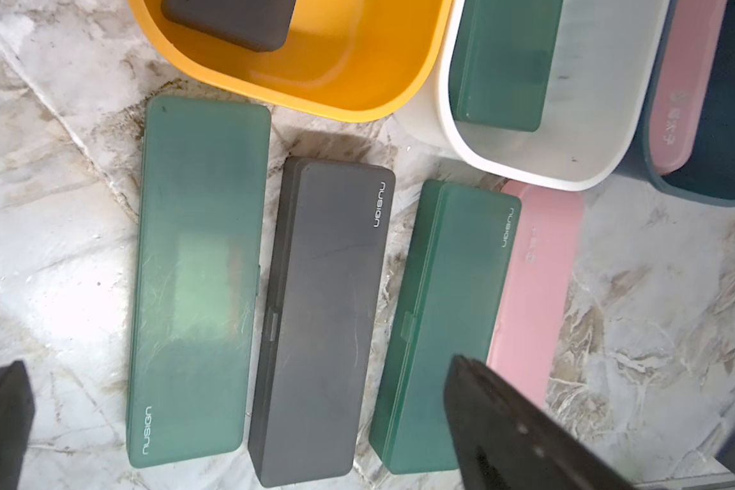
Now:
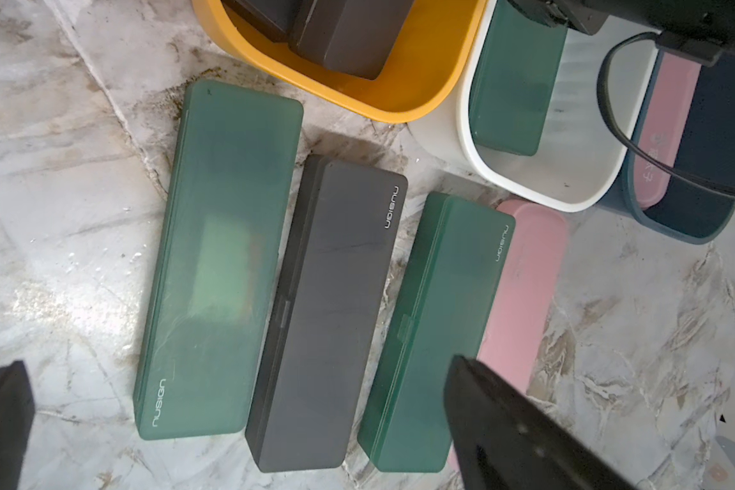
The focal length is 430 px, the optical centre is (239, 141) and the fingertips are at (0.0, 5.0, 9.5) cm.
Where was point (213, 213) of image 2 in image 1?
[186, 233]
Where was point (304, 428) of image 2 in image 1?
[306, 438]
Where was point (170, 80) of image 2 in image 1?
[128, 98]
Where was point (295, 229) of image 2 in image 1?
[279, 237]
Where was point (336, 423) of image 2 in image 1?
[340, 428]
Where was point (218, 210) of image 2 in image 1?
[191, 230]
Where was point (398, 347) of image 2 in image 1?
[402, 346]
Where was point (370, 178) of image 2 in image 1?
[353, 177]
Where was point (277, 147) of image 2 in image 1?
[247, 158]
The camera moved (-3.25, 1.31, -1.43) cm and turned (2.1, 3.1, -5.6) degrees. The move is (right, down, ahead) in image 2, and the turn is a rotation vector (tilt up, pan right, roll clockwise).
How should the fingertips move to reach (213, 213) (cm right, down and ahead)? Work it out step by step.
In image 1: (186, 233)
Lens distortion: small
Corrected for the turn = (186, 233) rotated by (-2.1, -3.1, 5.6) degrees = (152, 244)
Parallax in x = 152 - 213 = -61 px
Pixels from centre = 152 - 239 = -87 px
Depth = (focal length × move right - pixels from centre × move ahead) / parallax = (430 × (-3.25) - (-87) × (-1.43)) / (-61) = (-1397.5 - 124.41) / (-61) = -1521.91 / (-61) = 24.9 cm
Right of the camera ≈ -1.5 cm
Down from the camera ≈ 3.9 cm
Offset = (right, down, depth) - fingertips = (-1.5, 3.9, 24.9) - (0.0, 5.0, 9.5) = (-1.5, -1.1, 15.4) cm
Between the fingers? no
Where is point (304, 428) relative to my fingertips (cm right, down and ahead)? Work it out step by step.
In image 1: (306, 438)
Lens distortion: small
Corrected for the turn = (306, 438) rotated by (-2.1, -3.1, 5.6) degrees = (253, 464)
Parallax in x = 253 - 304 = -51 px
Pixels from centre = 253 - 239 = 14 px
Depth = (focal length × move right - pixels from centre × move ahead) / parallax = (430 × (-3.25) - 14 × (-1.43)) / (-51) = (-1397.5 - (-20.02)) / (-51) = -1377.48 / (-51) = 27.0 cm
Right of the camera ≈ 4.1 cm
Down from the camera ≈ 16.8 cm
Offset = (right, down, depth) - fingertips = (4.1, 16.8, 27.0) - (0.0, 5.0, 9.5) = (4.1, 11.8, 17.5) cm
Between the fingers? no
